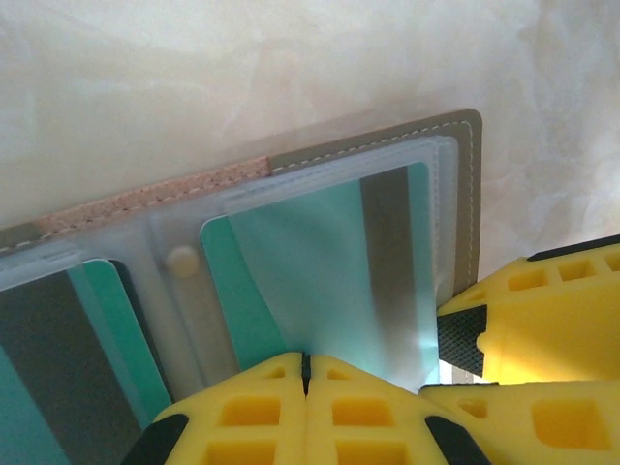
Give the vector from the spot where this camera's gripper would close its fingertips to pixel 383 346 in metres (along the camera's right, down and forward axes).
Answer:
(0.020, -0.005, 0.006)

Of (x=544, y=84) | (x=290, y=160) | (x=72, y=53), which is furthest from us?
(x=544, y=84)

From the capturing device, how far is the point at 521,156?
0.124m

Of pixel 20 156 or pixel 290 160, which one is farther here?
pixel 290 160

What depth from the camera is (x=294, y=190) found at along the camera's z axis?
79 millimetres

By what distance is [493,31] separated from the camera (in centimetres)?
10.5

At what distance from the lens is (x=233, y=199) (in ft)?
0.249

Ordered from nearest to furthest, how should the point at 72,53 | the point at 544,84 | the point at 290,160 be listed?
the point at 72,53
the point at 290,160
the point at 544,84

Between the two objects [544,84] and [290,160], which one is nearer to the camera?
[290,160]

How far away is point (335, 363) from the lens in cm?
8.4

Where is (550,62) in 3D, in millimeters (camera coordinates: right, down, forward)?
(78, -55, 119)

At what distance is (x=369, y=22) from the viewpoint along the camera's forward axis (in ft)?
0.284

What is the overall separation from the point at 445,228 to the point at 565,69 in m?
0.070

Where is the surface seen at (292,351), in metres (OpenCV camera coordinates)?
(-0.003, 0.027, 0.089)

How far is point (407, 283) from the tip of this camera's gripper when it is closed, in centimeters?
3.4

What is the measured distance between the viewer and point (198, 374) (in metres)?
0.082

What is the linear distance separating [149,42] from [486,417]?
3.55 inches

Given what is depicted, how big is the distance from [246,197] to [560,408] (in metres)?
0.068

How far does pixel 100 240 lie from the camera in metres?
0.068

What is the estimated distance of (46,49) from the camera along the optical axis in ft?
0.200

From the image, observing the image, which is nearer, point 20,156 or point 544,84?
point 20,156

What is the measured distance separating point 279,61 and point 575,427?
88mm

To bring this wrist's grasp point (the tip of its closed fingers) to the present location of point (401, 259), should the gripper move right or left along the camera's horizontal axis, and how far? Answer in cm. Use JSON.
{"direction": "right", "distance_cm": 2.4}

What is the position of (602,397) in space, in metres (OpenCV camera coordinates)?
(0.050, 0.027, 0.063)

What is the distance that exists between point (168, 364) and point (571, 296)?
0.316ft

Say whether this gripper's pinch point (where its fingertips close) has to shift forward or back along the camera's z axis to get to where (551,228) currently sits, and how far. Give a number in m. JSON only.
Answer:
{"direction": "forward", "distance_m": 0.050}

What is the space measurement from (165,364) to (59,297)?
0.025m
